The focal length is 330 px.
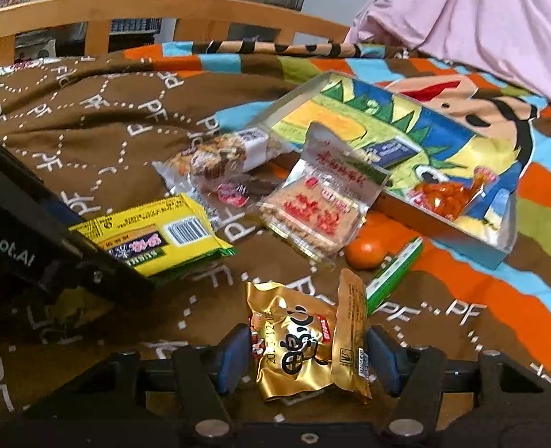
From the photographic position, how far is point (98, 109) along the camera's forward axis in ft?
1.053

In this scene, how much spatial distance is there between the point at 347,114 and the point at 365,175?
0.203m

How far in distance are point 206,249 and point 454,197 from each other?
0.306 m

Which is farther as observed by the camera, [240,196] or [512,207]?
[512,207]

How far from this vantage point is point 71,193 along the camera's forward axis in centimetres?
23.8

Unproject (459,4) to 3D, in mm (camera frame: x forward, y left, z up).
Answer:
(691, -504, 660)

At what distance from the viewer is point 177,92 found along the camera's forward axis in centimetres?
38.5

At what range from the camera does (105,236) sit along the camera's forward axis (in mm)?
155

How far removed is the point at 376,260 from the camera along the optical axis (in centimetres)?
27.0

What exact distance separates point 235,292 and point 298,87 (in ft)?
1.243

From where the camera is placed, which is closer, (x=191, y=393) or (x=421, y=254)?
(x=191, y=393)

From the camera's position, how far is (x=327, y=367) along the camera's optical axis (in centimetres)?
13.0

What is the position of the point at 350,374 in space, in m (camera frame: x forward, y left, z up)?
(0.120, -0.029, -0.060)

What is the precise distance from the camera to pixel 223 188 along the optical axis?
28.9 cm

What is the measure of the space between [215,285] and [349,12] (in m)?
1.412

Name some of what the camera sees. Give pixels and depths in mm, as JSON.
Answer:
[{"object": "gold snack pouch", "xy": [306, 342], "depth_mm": 135}]

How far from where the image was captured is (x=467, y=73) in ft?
1.914

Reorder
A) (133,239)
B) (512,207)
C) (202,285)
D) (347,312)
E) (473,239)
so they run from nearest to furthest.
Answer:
(347,312) → (133,239) → (202,285) → (473,239) → (512,207)
